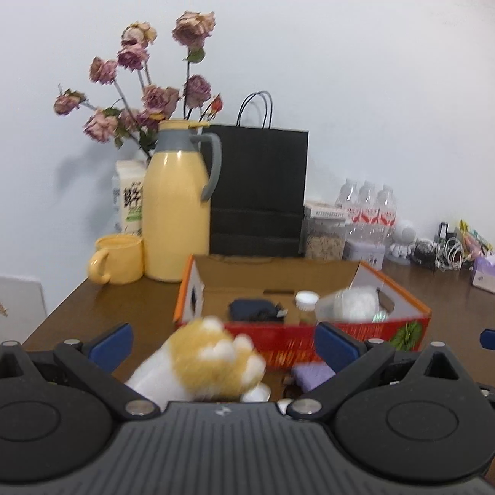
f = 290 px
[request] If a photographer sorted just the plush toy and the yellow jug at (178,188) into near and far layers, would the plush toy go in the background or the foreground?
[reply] the foreground
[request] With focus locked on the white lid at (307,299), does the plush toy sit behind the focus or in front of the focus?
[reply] in front of the focus
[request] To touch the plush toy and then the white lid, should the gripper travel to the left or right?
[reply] right
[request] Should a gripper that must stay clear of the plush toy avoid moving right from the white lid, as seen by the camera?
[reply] no
